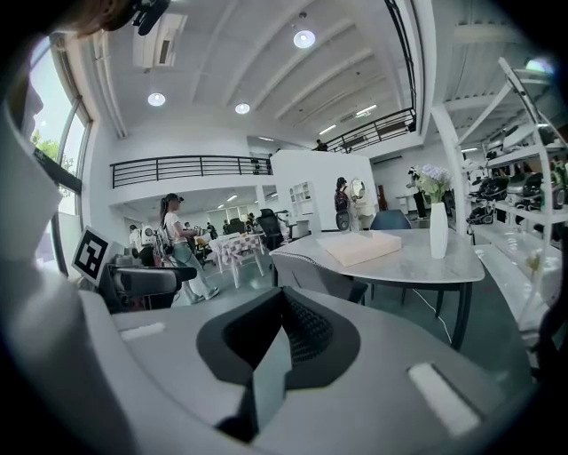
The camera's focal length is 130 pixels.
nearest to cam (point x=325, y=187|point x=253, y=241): point x=253, y=241
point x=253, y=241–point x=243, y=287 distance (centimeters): 75
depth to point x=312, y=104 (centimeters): 546
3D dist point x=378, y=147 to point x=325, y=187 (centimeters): 240
